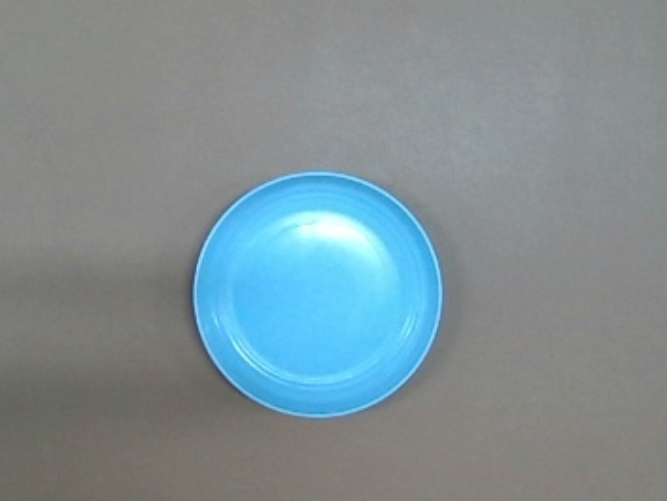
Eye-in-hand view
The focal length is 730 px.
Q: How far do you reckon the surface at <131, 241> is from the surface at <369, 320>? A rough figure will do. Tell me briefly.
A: Around 20 cm.
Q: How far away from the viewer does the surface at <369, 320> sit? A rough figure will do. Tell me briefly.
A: Roughly 60 cm from the viewpoint.
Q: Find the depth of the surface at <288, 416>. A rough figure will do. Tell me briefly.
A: The surface at <288, 416> sits about 61 cm away.
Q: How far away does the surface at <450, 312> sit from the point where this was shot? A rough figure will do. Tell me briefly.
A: Its depth is about 61 cm.
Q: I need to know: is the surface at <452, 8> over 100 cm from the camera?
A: No.
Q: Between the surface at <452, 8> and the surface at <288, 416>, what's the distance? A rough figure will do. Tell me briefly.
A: I get 36 cm.
